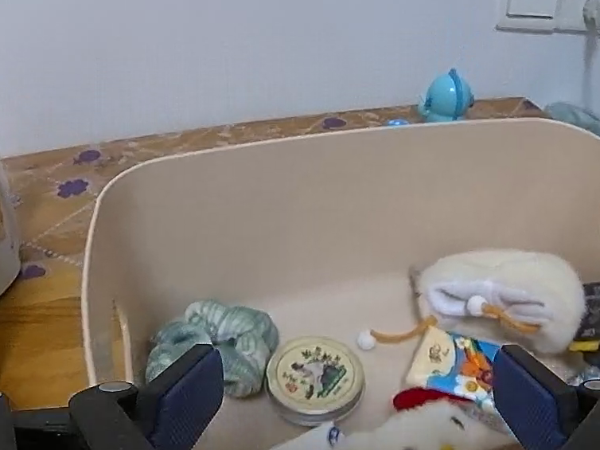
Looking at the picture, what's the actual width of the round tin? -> roughly 0.051 meters
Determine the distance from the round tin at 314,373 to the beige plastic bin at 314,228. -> 0.088 meters or so.
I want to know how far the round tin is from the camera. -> 0.308 meters, roughly.
